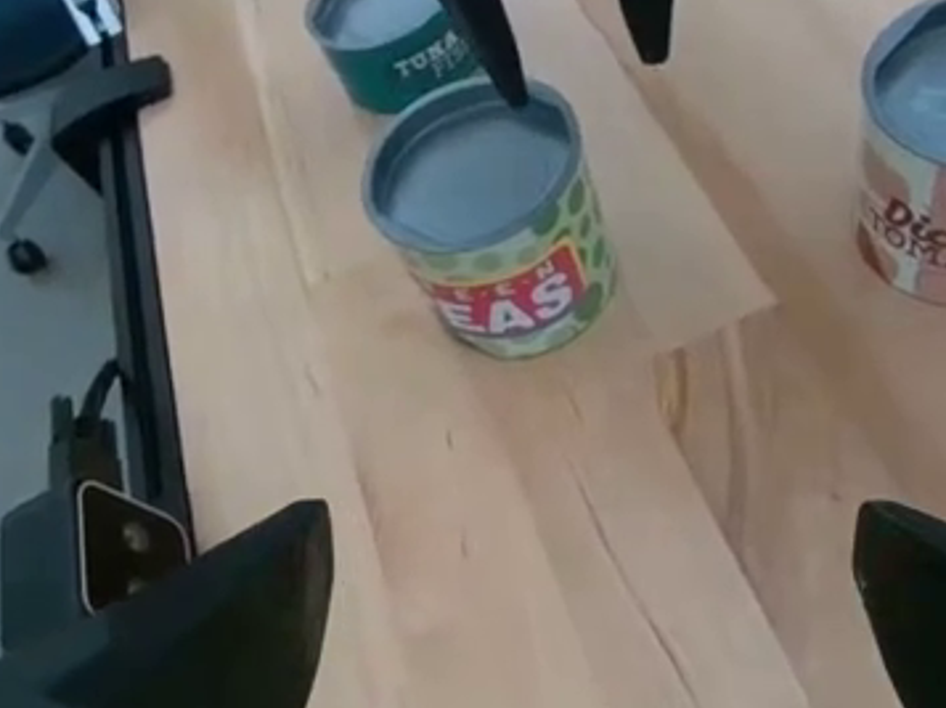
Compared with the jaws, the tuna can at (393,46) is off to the left.
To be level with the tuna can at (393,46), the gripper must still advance 0.243 m.
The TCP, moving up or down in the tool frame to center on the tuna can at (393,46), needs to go 0.061 m up.
